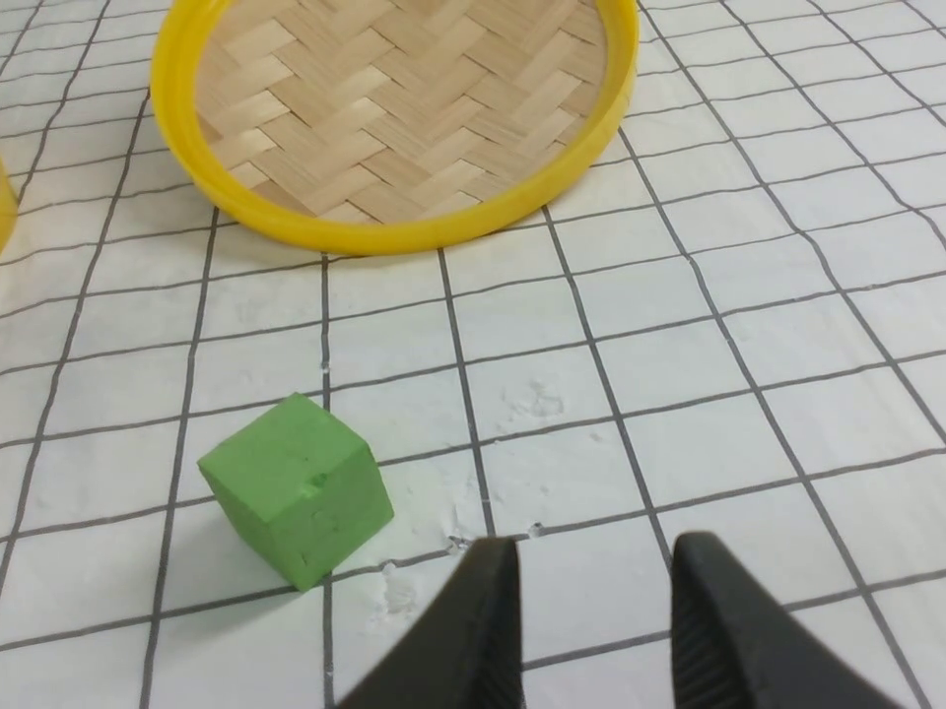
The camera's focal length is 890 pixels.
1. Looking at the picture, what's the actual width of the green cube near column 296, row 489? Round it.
About 4 centimeters, judging by the image.
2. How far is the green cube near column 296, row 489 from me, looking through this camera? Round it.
It's 23 centimeters away.
